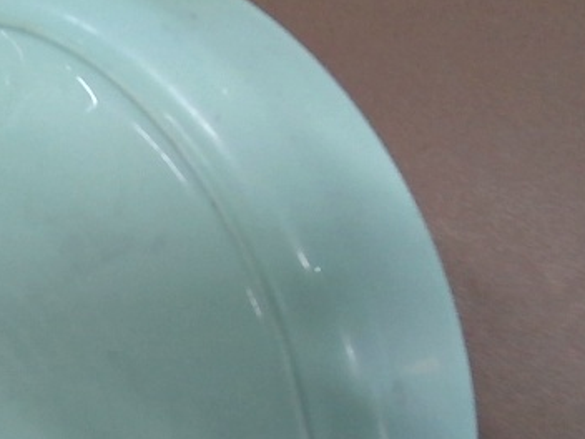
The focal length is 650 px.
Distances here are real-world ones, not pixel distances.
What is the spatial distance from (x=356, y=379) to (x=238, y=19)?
0.198 ft

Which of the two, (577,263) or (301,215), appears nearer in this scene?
(301,215)

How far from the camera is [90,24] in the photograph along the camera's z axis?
0.100m

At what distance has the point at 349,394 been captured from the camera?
9.2cm

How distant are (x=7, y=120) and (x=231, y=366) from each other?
0.056 m

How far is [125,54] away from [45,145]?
0.81 inches

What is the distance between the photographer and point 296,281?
0.304 ft

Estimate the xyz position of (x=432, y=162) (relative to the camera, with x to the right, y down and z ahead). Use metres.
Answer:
(0.038, -0.015, 0.185)

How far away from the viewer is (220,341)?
0.096m

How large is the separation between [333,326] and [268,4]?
0.413ft

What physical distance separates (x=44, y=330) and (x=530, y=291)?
0.425 feet

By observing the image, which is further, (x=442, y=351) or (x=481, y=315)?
(x=481, y=315)

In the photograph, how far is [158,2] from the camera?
103 mm

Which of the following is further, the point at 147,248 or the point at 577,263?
the point at 577,263

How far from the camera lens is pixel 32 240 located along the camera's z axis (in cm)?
10.8

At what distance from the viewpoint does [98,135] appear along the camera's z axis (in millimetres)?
100

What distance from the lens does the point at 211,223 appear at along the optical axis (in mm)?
94

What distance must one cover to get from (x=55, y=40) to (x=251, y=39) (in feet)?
0.101

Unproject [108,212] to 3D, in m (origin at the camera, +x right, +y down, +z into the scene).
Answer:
(-0.029, -0.001, 0.101)

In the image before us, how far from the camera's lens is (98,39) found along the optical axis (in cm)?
9.9

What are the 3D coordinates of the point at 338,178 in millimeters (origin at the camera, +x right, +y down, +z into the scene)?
(7, -6, 101)
